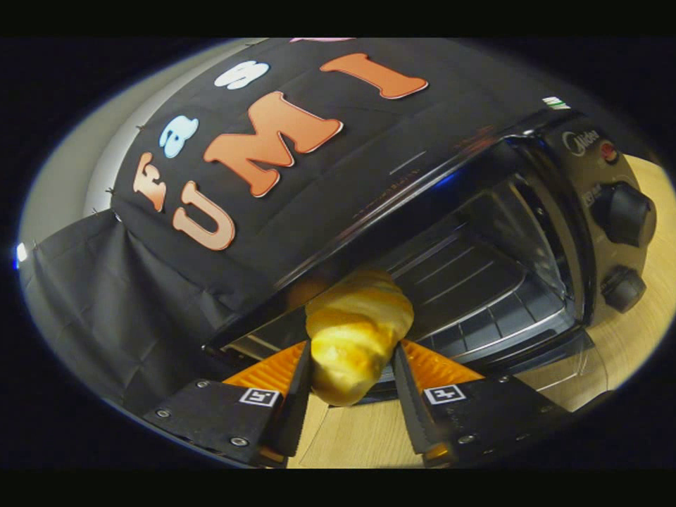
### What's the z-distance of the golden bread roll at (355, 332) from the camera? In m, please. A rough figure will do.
The depth is 0.12 meters.

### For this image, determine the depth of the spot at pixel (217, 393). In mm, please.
About 63 millimeters from the camera.

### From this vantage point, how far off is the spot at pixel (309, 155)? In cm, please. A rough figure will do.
About 59 centimeters.

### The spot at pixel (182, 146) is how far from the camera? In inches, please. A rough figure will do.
24 inches from the camera.

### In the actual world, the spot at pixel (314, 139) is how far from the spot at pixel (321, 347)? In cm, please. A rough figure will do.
~62 centimeters

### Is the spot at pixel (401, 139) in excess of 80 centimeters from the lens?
no

